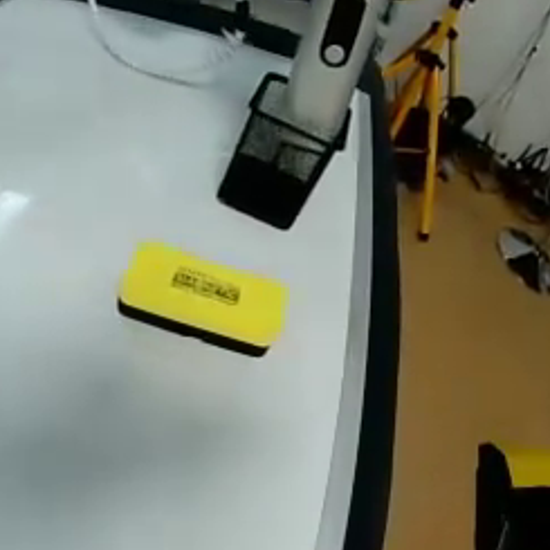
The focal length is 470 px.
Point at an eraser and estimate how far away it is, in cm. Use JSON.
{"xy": [200, 297], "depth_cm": 31.0}
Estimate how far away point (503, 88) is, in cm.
211.1
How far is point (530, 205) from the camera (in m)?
2.167
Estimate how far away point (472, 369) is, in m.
1.348
